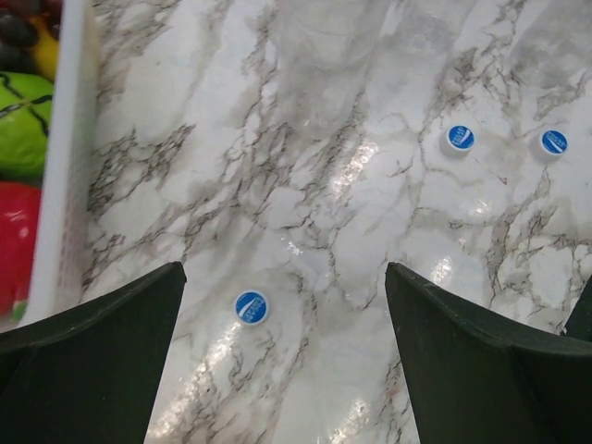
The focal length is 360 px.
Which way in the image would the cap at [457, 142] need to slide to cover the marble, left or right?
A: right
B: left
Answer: B
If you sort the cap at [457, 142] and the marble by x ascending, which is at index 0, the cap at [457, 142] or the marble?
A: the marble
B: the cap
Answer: A
